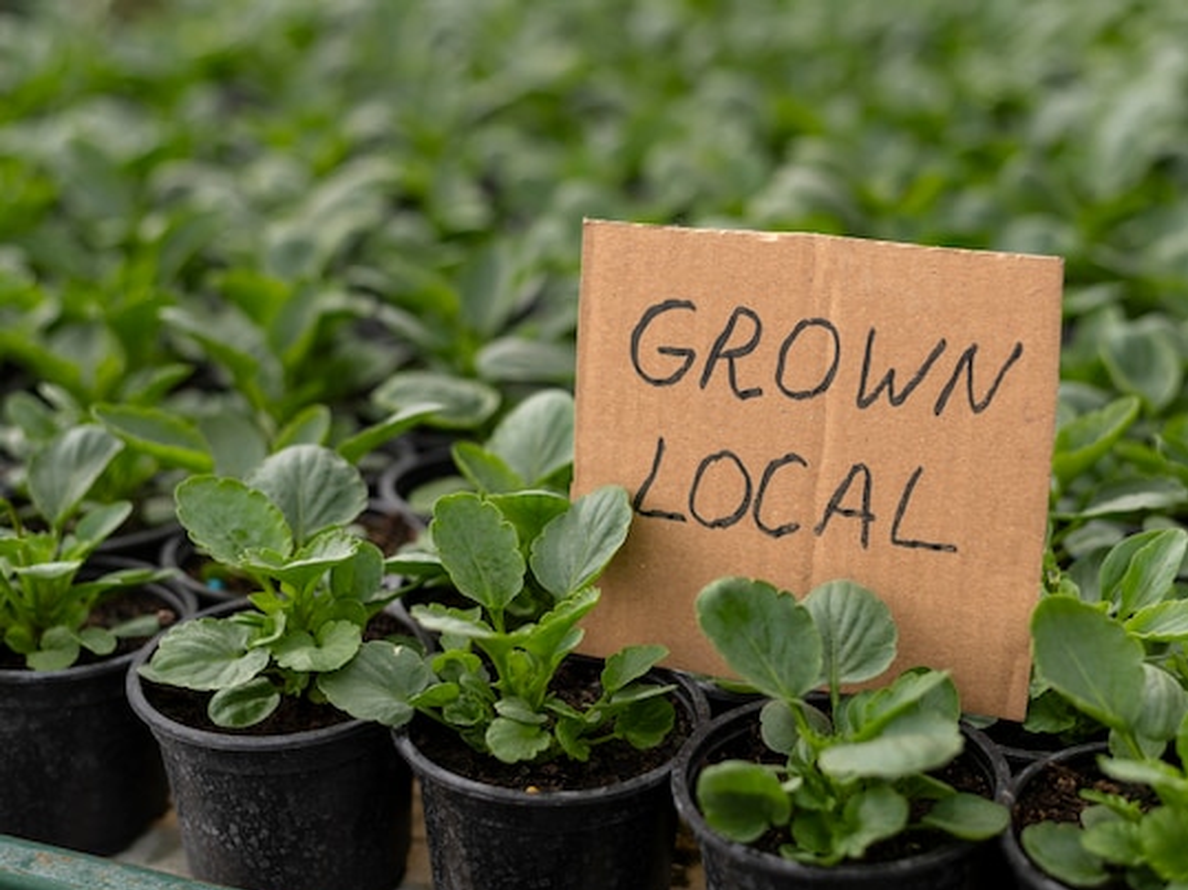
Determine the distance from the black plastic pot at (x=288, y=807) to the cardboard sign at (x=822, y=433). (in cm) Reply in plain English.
Somewhere around 21.4 cm.
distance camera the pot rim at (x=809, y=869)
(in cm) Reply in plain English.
The pot rim at (x=809, y=869) sits about 66.5 cm away.
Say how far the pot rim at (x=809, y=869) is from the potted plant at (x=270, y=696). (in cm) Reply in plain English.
Around 20.1 cm.
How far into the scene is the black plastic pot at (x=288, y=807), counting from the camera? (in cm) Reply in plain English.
Somewhere near 75.9 cm.
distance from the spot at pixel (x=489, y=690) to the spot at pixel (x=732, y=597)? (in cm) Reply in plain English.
I get 9.0 cm.
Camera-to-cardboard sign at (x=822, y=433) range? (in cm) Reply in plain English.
74.2 cm from the camera.
